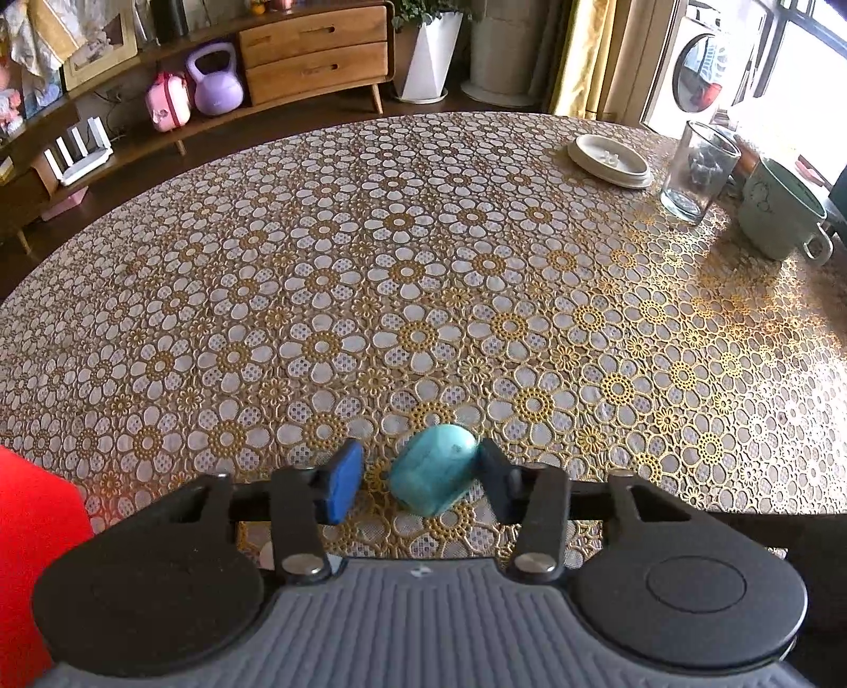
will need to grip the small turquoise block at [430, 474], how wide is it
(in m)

0.039 m

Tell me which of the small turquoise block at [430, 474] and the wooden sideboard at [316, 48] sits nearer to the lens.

the small turquoise block

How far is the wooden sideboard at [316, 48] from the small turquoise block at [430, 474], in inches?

55.4 in

